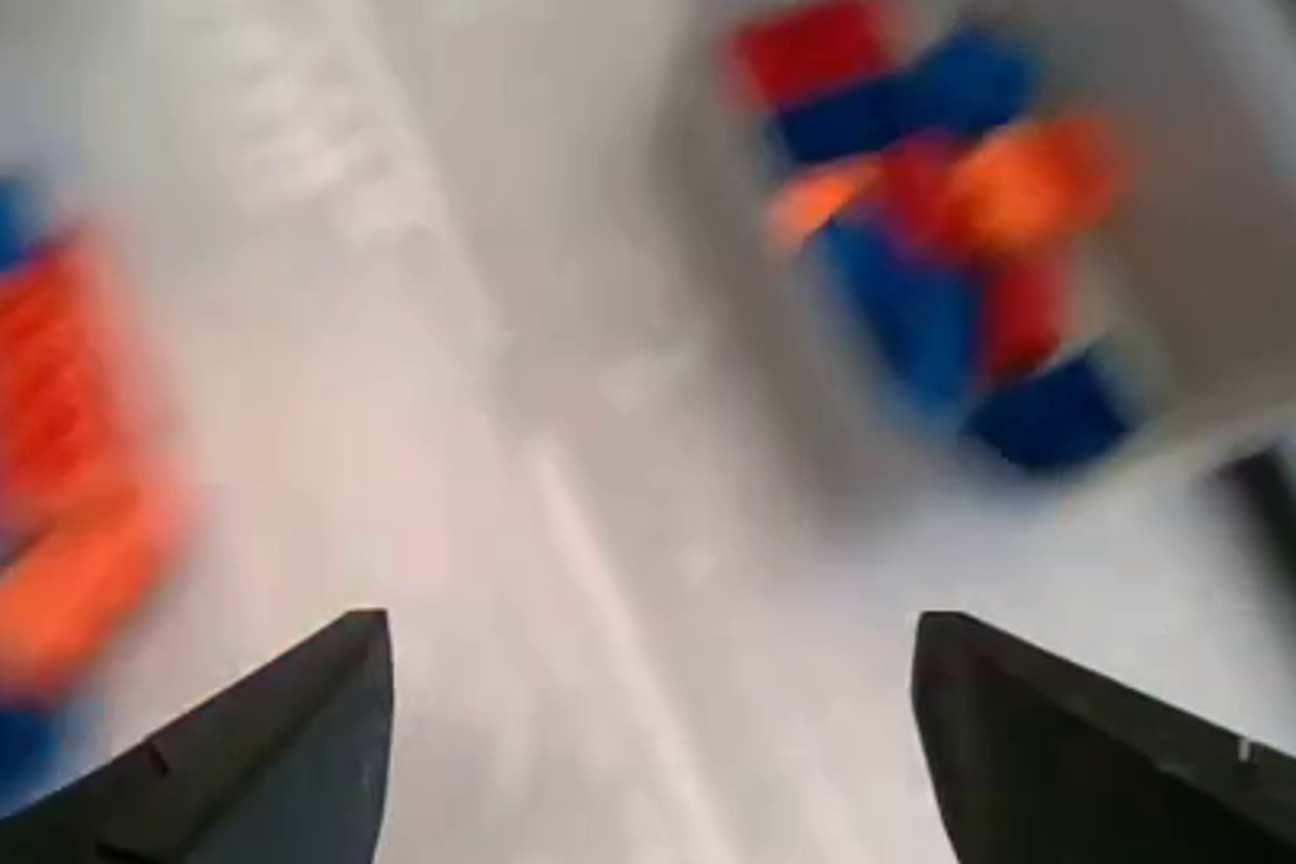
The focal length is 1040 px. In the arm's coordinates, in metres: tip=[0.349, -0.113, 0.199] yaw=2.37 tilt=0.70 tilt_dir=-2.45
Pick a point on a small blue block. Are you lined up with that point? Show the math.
Small blue block: at (1054, 420)
Where the gripper would land if lowered vertically: (517, 783)
Error right in the image: about 0.156 m
Error up in the image: about 0.103 m
Image right, in the arm's axes = (cos(yaw), sin(yaw)) = (cos(2.37), sin(2.37)) = (-0.717, 0.697)
Image up, in the arm's axes = (-sin(yaw), cos(yaw)) = (-0.697, -0.717)
Move = error right * image right + error up * image up = 0.156 * (-0.717, 0.697) + 0.103 * (-0.697, -0.717) = (-0.184, 0.035) m
Target = tip + move = (0.349, -0.113) + (-0.184, 0.035) = (0.165, -0.078) m
Length of the move = sqrt((-0.184)^2 + 0.035^2) = 0.187 m
Lined up (within 0.02 m)? 0.187 >= 0.02, so no
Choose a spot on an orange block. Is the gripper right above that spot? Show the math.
Orange block: at (1035, 190)
Where the gripper would land if lowered vertically: (517, 783)
Error right in the image: about 0.160 m
Error up in the image: about 0.181 m
Image right, in the arm's axes = (cos(yaw), sin(yaw)) = (cos(2.37), sin(2.37)) = (-0.717, 0.697)
Image up, in the arm's axes = (-sin(yaw), cos(yaw)) = (-0.697, -0.717)
Move = error right * image right + error up * image up = 0.160 * (-0.717, 0.697) + 0.181 * (-0.697, -0.717) = (-0.241, -0.018) m
Target = tip + move = (0.349, -0.113) + (-0.241, -0.018) = (0.108, -0.131) m
Length of the move = sqrt((-0.241)^2 + (-0.018)^2) = 0.242 m
Lined up (within 0.02 m)? 0.242 >= 0.02, so no
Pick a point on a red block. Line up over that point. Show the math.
Red block: at (820, 46)
Where the gripper would land if lowered vertically: (517, 783)
Error right in the image: about 0.094 m
Error up in the image: about 0.231 m
Image right, in the arm's axes = (cos(yaw), sin(yaw)) = (cos(2.37), sin(2.37)) = (-0.717, 0.697)
Image up, in the arm's axes = (-sin(yaw), cos(yaw)) = (-0.697, -0.717)
Move = error right * image right + error up * image up = 0.094 * (-0.717, 0.697) + 0.231 * (-0.697, -0.717) = (-0.228, -0.100) m
Target = tip + move = (0.349, -0.113) + (-0.228, -0.100) = (0.121, -0.213) m
Length of the move = sqrt((-0.228)^2 + (-0.100)^2) = 0.249 m
Lined up to begin with (within 0.02 m)? 0.249 >= 0.02, so no
